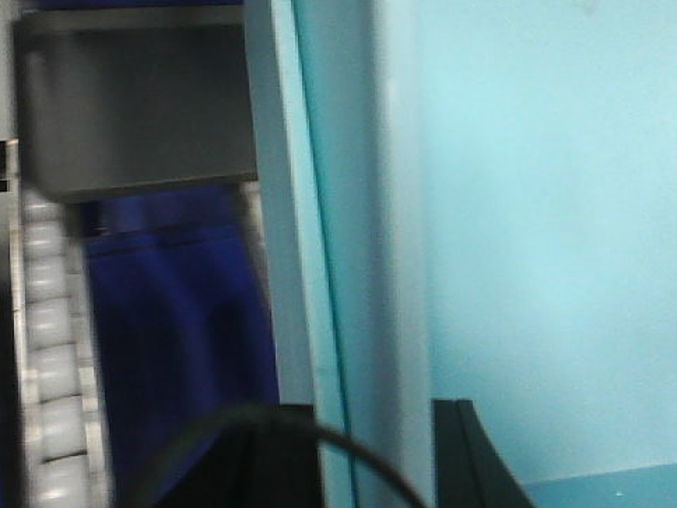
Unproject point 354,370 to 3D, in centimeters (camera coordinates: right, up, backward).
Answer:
(0.2, -1.6, -9.8)

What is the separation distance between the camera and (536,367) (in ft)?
0.64

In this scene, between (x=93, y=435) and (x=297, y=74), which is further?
(x=93, y=435)

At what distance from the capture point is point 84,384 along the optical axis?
44.7cm

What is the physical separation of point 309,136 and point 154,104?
18.80 inches

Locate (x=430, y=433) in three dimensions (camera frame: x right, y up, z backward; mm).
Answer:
(11, -22, -85)

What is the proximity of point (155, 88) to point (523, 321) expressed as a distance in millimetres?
448

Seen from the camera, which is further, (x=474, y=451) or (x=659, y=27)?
(x=659, y=27)

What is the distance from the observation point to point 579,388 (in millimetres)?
200

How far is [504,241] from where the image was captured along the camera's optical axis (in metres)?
0.19

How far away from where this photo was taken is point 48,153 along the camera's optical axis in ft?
1.67

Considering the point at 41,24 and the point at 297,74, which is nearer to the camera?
the point at 297,74

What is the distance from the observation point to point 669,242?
208mm

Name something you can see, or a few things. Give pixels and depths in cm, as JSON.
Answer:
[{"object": "pale bin", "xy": [611, 221], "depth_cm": 20.1}]

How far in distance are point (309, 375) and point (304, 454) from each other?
17mm

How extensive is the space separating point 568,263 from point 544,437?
50 millimetres

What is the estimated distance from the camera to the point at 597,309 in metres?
0.20

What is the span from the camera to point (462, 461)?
9.0 cm
